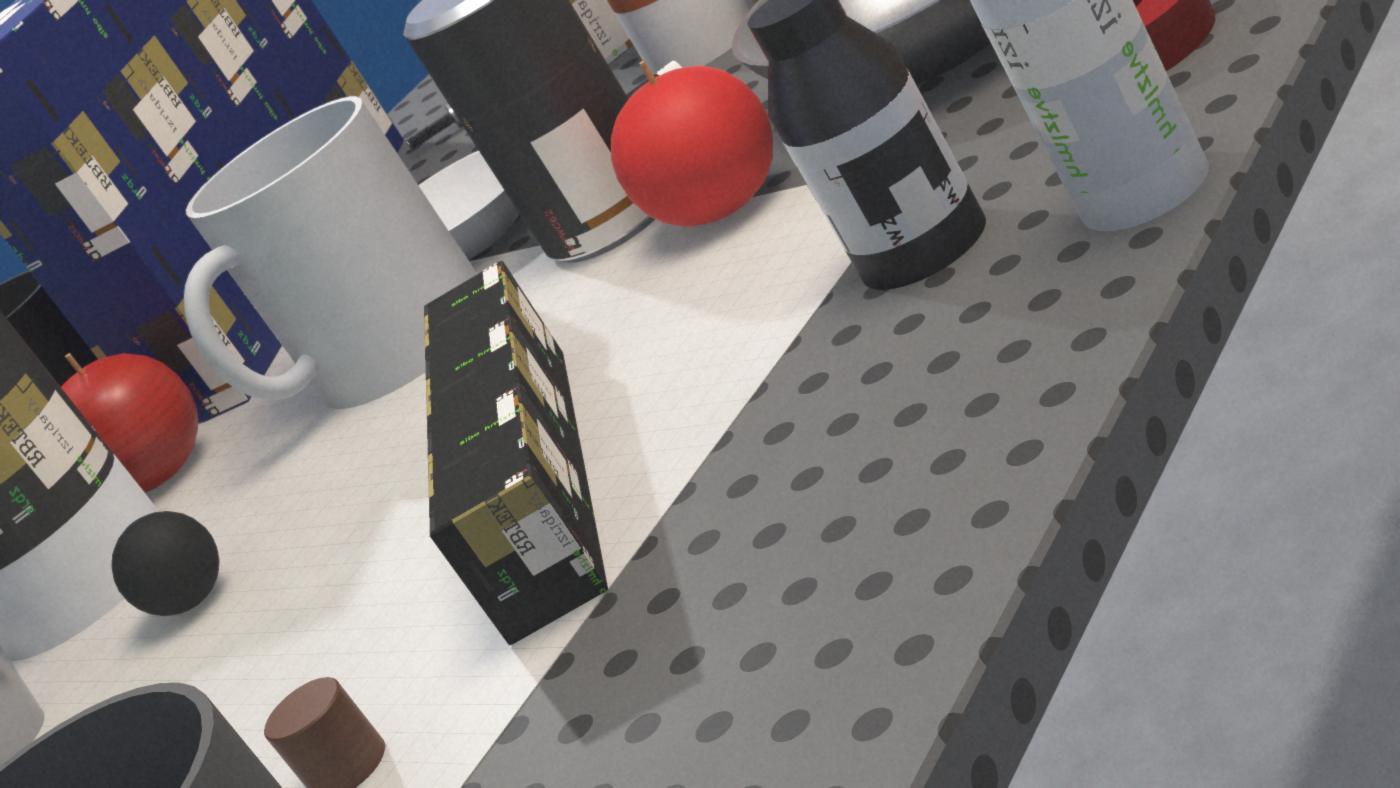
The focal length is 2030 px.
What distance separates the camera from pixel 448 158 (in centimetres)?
111.2

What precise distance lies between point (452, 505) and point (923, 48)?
11.59 inches

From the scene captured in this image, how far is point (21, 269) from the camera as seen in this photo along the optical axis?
3461 millimetres

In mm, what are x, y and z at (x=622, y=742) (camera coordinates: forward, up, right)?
(546, -94, -21)

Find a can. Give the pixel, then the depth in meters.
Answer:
(534, 114), 0.828 meters

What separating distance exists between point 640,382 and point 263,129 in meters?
0.399

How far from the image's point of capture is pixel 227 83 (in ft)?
3.391

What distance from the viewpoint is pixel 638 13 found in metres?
1.001

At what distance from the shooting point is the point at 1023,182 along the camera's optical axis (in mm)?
705

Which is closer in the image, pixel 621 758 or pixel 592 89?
pixel 621 758

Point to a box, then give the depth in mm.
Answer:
(506, 458), 618 mm

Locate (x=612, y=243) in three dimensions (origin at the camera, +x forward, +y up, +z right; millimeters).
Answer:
(855, 64, -37)

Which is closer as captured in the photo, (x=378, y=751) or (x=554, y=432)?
(x=378, y=751)

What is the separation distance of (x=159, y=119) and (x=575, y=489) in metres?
0.411

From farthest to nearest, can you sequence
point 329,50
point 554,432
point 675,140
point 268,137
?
point 329,50
point 268,137
point 675,140
point 554,432

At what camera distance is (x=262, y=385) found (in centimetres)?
84.0

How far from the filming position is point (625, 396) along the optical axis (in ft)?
2.394

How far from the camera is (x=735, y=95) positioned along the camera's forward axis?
0.796 metres

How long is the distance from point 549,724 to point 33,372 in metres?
0.342
